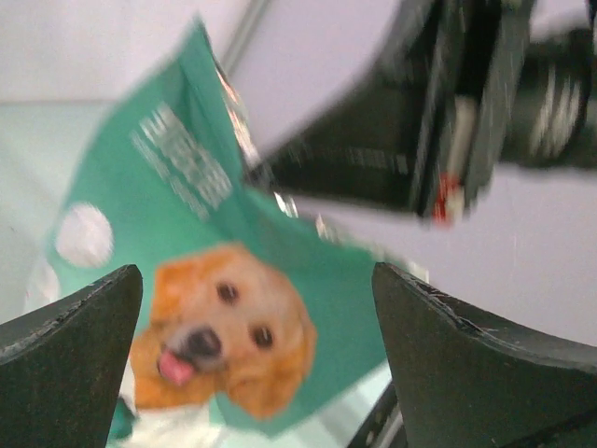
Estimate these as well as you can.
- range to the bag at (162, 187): 23.3 centimetres
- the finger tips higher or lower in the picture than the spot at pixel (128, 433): higher
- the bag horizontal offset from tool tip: 5.5 centimetres to the left
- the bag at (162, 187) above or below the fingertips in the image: above
